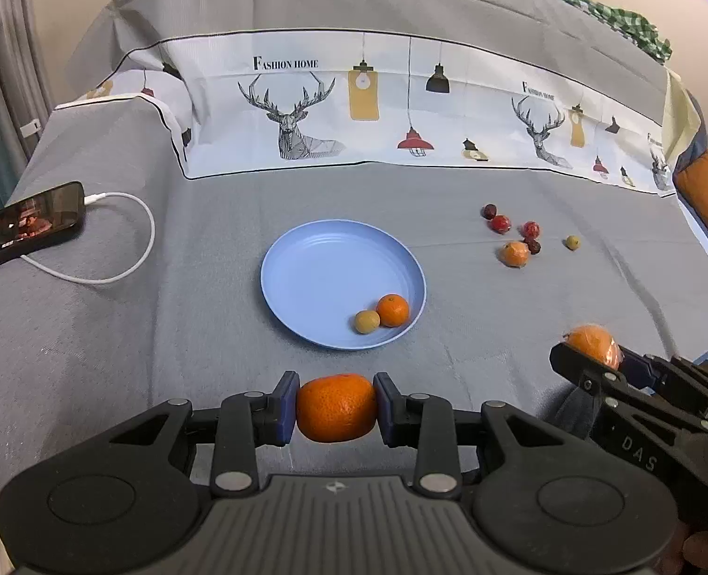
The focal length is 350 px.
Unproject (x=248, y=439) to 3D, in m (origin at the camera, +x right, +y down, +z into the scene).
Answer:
(-0.025, 0.036, 0.074)

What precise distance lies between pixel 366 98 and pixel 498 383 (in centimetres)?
58.6

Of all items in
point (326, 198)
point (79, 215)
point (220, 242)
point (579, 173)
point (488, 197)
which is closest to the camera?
point (79, 215)

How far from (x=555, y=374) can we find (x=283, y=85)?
681 mm

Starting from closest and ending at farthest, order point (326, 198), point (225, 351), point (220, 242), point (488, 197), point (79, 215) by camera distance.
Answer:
point (79, 215) → point (225, 351) → point (220, 242) → point (326, 198) → point (488, 197)

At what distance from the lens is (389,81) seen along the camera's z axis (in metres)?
0.635

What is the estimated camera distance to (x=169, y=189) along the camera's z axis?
1.489 feet

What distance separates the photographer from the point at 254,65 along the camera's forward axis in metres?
0.554

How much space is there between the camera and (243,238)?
1.548 ft

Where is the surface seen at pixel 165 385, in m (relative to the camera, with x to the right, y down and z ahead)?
(-0.199, 0.104, 0.321)

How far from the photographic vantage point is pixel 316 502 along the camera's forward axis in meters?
0.054

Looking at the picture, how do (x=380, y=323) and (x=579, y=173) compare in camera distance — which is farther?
(x=579, y=173)

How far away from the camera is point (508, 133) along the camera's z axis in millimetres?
736

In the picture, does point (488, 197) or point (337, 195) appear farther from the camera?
point (488, 197)

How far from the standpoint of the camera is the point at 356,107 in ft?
2.117

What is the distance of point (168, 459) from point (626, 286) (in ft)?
2.373

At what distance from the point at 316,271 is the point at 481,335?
227mm

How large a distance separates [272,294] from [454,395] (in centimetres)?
23.9

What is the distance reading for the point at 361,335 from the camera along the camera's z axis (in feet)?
1.293

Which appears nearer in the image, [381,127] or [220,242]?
[220,242]

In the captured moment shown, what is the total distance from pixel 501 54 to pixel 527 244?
1.581 ft

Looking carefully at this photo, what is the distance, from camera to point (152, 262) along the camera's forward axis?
1.195ft

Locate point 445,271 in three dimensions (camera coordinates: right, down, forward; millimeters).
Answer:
(129, -23, 482)
